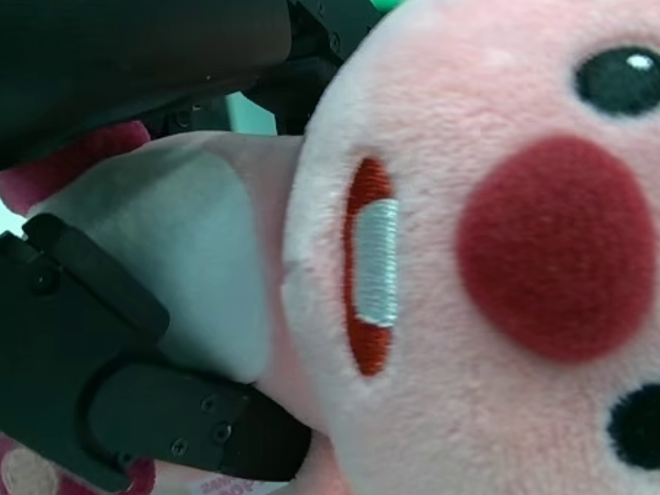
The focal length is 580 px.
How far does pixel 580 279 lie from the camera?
0.193 ft

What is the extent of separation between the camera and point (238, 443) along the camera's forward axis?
9.4 centimetres

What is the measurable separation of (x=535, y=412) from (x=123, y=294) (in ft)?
0.181

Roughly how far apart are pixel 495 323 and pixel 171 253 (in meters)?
0.048

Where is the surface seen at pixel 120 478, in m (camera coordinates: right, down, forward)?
(-0.031, 0.034, 0.085)

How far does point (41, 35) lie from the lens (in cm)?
5.9

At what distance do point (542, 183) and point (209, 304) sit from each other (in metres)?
0.050

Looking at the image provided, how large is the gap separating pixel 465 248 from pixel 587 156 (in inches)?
0.61

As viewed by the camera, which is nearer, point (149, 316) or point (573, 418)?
point (573, 418)

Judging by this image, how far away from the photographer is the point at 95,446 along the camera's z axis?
0.084 m

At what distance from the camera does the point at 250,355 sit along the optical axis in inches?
3.51

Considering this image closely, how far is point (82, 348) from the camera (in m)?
0.079

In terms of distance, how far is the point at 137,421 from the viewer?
0.085 m

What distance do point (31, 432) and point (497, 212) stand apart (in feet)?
0.219

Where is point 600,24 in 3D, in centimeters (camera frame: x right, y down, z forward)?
(2.9, -2.4, 6.3)

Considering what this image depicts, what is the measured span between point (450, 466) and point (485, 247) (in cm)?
2.5

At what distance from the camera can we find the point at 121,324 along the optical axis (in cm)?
8.1

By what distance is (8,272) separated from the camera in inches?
2.84

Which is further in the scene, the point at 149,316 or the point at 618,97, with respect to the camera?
the point at 149,316

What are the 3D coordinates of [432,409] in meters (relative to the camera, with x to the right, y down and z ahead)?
(0.011, 0.018, 0.066)
